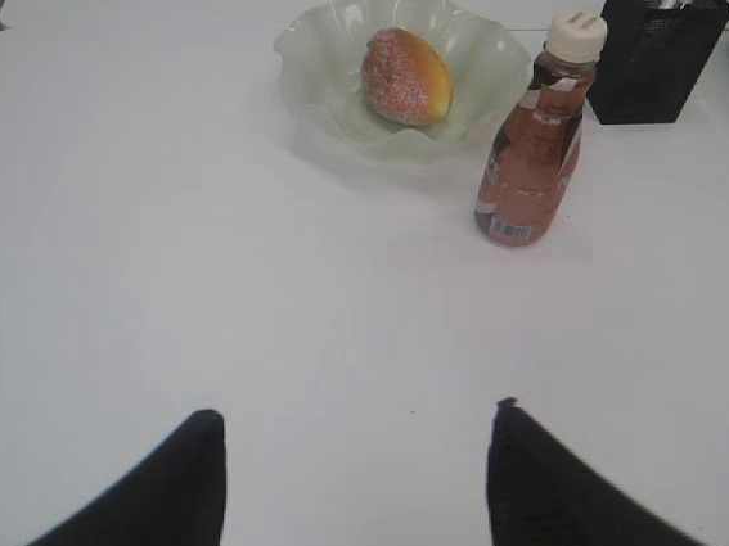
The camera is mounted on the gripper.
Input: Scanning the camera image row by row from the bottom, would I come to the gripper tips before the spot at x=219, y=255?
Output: Yes.
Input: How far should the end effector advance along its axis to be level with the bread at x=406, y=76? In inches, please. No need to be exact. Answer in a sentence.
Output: The approach-axis offset between the TCP and the bread at x=406, y=76 is 17 in.
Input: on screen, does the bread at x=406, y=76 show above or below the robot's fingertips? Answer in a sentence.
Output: The bread at x=406, y=76 appears above the robot's fingertips in the photo.
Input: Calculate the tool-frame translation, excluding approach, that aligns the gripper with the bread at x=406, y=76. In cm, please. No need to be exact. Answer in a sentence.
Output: The in-plane displacement from the gripper axis to the bread at x=406, y=76 amounts to 4 cm right and 5 cm up.
